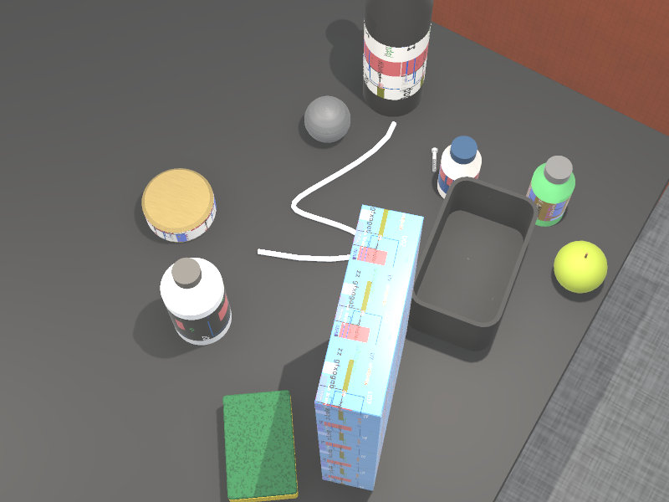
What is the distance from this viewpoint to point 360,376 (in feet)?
2.905

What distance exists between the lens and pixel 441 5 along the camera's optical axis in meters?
1.688

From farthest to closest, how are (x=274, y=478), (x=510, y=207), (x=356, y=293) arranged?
(x=510, y=207) > (x=274, y=478) > (x=356, y=293)

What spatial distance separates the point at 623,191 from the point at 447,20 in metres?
0.541

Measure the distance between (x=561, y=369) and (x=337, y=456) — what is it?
309 mm

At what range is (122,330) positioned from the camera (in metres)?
1.227

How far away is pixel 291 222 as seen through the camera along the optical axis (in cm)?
128.1

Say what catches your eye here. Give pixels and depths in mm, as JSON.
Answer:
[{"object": "bottle", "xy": [458, 162], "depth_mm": 1215}, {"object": "can", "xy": [179, 205], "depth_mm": 1252}]

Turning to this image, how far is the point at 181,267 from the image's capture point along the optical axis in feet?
3.630

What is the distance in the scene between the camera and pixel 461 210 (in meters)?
1.281

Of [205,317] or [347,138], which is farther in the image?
[347,138]

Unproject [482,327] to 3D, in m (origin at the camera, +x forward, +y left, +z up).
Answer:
(1.140, -0.158, -0.082)

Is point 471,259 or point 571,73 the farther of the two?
point 571,73

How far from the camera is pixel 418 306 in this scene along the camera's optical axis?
1.157m

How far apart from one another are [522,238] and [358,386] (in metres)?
0.452

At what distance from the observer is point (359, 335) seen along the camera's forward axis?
0.900 m

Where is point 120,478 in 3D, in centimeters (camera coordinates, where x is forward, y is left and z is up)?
(115.9, 23.3, -24.6)

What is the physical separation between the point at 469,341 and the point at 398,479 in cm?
17.1
